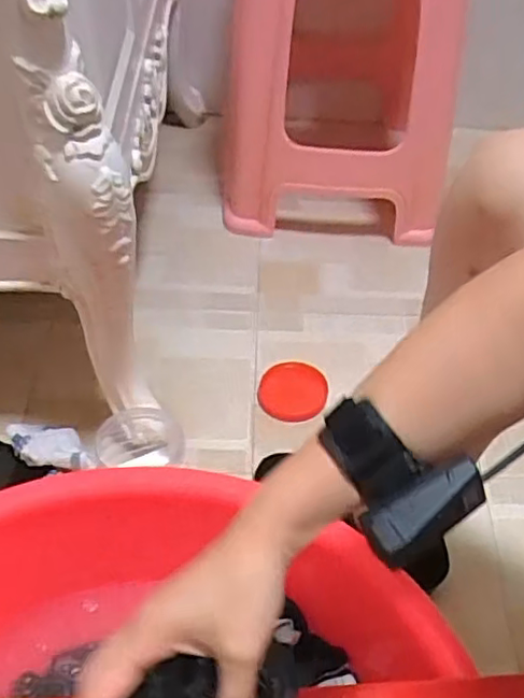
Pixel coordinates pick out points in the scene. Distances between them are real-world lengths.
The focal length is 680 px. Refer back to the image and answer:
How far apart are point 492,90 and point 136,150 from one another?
83.8cm

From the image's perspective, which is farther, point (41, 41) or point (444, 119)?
point (444, 119)

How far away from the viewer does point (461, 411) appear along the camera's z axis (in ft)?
1.223

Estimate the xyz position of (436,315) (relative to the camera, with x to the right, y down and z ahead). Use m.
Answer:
(0.100, -0.018, 0.389)

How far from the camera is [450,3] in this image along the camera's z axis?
945mm

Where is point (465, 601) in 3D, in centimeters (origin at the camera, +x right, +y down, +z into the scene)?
(23.1, 28.8, 73.1)

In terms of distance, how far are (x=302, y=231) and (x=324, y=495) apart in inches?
35.99

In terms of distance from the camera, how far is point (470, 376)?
1.212 feet

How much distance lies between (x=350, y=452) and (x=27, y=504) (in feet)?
1.256

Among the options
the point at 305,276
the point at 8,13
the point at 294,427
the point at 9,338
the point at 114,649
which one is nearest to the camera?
the point at 114,649

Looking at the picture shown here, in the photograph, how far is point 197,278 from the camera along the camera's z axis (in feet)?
3.713

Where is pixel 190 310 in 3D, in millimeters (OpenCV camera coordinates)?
(-107, -54, 1085)

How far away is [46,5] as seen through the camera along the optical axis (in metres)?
0.533

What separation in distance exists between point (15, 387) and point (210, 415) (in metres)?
0.326

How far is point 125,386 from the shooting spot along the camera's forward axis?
83.6cm

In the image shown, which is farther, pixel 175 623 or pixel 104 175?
pixel 104 175

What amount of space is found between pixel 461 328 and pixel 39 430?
62.3 cm

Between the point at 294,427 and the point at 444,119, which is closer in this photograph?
the point at 294,427

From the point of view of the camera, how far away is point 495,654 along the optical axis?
0.699 meters

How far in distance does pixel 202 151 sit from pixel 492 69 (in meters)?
0.585

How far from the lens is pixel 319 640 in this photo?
0.651 meters

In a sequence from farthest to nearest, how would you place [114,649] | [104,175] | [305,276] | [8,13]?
[305,276] → [104,175] → [8,13] → [114,649]

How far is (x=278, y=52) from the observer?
1.029 m
